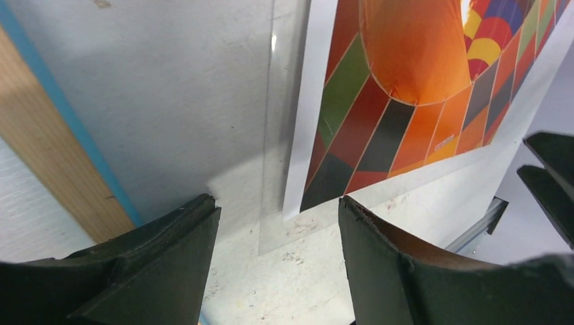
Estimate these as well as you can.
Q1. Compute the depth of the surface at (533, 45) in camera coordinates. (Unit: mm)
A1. 258 millimeters.

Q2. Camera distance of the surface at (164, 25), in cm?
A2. 9.9 centimeters.

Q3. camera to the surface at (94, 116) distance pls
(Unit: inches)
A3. 4.0 inches.

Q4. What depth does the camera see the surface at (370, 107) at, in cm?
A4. 18.2 centimeters.

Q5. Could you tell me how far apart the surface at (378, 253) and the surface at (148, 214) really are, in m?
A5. 0.105 meters.

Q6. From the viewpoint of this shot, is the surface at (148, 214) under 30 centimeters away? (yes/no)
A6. Yes.

